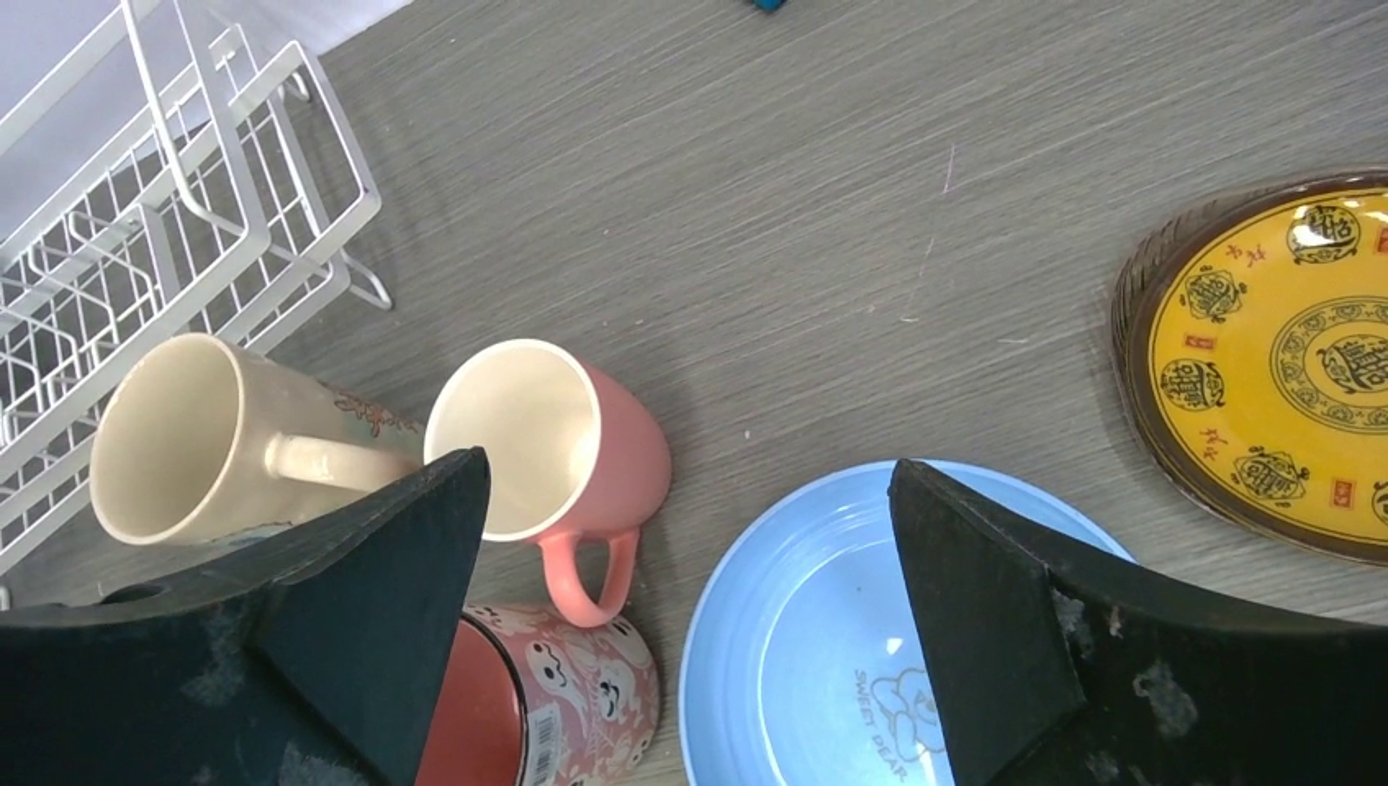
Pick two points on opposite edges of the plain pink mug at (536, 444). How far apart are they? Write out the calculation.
True size ≈ 11.6 cm
Edges: (459, 368), (638, 544)
Apparent size = sqrt((638 - 459)^2 + (544 - 368)^2) = 251 px
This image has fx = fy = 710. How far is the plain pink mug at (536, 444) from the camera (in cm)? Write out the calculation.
Depth = focal length * true size / apparent size = 710 * 11.6 / 251 = 32.8 cm
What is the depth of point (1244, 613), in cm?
7.2
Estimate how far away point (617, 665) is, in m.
0.299
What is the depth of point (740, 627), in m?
0.315
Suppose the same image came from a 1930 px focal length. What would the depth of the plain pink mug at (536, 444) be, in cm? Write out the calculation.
Depth = focal length * true size / apparent size = 1930 * 11.6 / 251 = 89.2 cm
